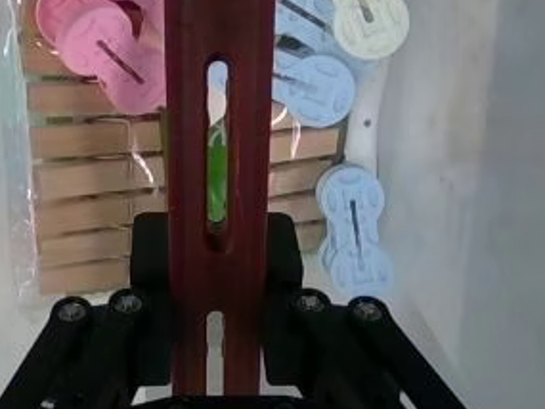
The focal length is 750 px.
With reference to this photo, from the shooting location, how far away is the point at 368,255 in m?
0.326

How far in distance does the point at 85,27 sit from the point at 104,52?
0.011m

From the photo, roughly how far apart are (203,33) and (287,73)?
0.425 feet

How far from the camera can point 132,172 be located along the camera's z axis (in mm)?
296

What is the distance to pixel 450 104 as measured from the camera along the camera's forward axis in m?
0.314

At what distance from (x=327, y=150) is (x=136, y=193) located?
3.19 inches

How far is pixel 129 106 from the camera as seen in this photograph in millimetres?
264

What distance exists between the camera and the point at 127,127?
0.288 meters

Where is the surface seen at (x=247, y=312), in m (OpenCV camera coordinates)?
(-0.006, 0.023, 0.162)

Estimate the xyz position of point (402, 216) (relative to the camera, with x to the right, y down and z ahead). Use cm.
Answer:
(5.6, 0.5, 34.1)

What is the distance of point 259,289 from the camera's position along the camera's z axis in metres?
0.161

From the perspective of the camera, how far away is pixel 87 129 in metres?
0.286

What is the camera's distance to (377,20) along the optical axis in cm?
26.8

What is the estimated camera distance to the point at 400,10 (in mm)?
270

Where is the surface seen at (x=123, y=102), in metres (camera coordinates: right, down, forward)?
(-0.053, -0.036, 0.262)
